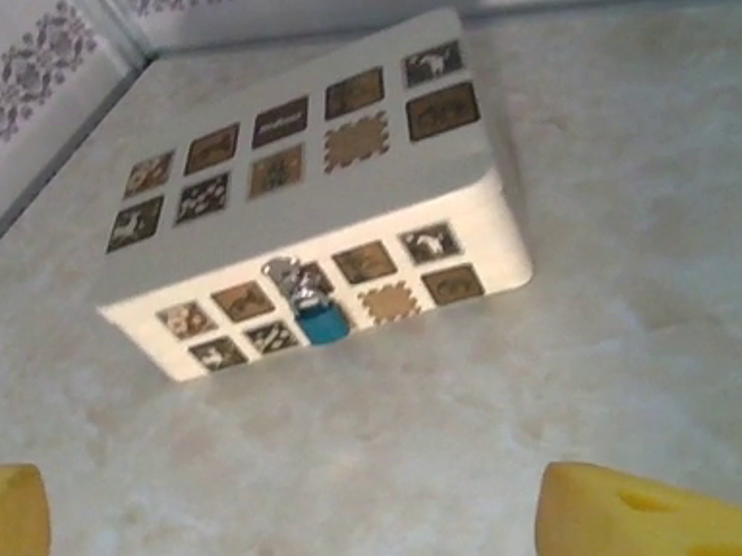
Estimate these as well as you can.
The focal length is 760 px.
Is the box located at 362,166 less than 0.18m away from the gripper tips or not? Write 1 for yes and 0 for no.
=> 0
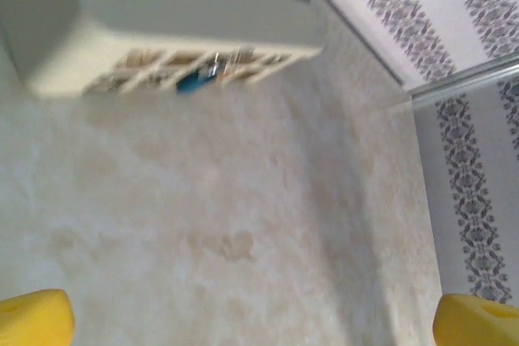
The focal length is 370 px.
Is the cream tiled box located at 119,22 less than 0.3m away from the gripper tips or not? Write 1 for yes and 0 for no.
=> 1
